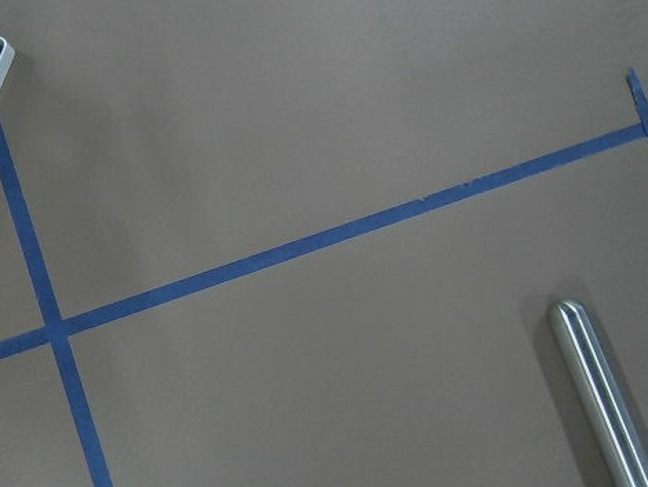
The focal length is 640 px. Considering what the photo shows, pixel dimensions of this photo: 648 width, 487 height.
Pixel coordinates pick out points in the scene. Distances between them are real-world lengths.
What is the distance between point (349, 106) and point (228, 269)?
0.129 metres

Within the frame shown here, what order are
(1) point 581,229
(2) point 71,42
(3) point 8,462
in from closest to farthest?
1. (3) point 8,462
2. (2) point 71,42
3. (1) point 581,229

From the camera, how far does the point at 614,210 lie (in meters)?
0.422

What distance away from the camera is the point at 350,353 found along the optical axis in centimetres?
39.1

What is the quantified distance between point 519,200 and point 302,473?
0.216 m

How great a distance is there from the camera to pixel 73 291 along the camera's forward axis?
1.233 feet

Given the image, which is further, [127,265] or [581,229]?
[581,229]

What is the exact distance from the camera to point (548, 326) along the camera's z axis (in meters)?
0.408

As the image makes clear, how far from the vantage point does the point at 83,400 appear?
370 millimetres

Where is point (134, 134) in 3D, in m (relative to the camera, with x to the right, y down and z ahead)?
(-0.117, -0.067, 0.391)

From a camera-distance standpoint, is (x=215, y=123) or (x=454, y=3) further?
(x=454, y=3)

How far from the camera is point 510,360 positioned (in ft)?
1.320

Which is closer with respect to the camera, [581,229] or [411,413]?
[411,413]

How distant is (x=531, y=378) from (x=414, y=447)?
0.085 meters

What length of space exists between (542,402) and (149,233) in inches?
10.31

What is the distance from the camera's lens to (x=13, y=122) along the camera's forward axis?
1.255ft

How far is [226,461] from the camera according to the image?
0.375 metres

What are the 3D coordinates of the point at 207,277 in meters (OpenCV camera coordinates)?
(-0.070, 0.021, 0.386)

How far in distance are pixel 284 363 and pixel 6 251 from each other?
17.7 cm

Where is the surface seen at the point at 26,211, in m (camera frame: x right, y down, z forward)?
(-0.177, -0.019, 0.378)

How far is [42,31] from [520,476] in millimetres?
401

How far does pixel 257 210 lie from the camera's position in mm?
394

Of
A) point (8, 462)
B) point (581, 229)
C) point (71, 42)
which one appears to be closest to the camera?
point (8, 462)
